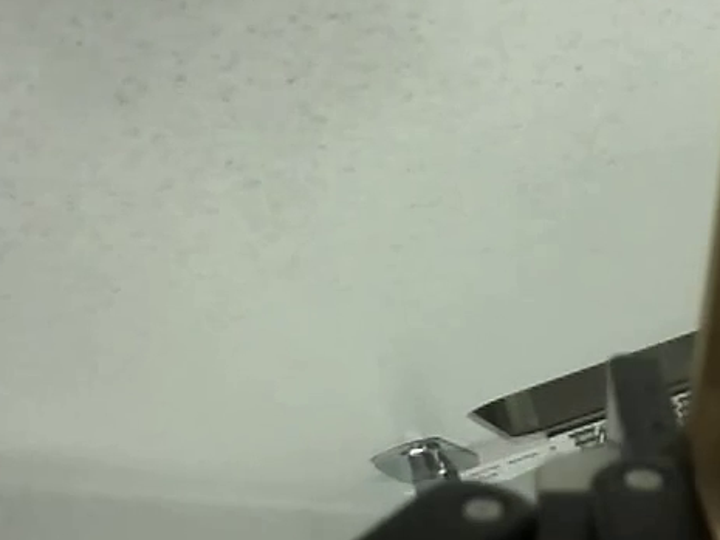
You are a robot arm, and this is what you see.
Operator: i need the depth for pixel x=282, y=2
Roughly is fine. Reply in plain English.
Robot: The distance between the camera and pixel x=282, y=2 comes out to 0.25 m.
Operator: Need depth of pixel x=115, y=132 from the camera. Roughly is fine. Reply in plain English.
Robot: Pixel x=115, y=132 sits 0.29 m from the camera.
Operator: Which is farther away in this picture, pixel x=325, y=492 or pixel x=353, y=432? Reply in plain English.
Robot: Ranking pixel x=325, y=492 and pixel x=353, y=432 by depth, the farther comes out as pixel x=325, y=492.
Operator: What's the straight distance from pixel x=565, y=432 over to pixel x=353, y=432? Roughly is fine. Reply in plain English.
Robot: The estimated distance from pixel x=353, y=432 to pixel x=565, y=432 is 0.42 m.
Operator: What's the distance to pixel x=565, y=432 from the camera position? Roughly is fine. Reply in plain English.
Robot: The distance from the camera to pixel x=565, y=432 is 1.15 m.
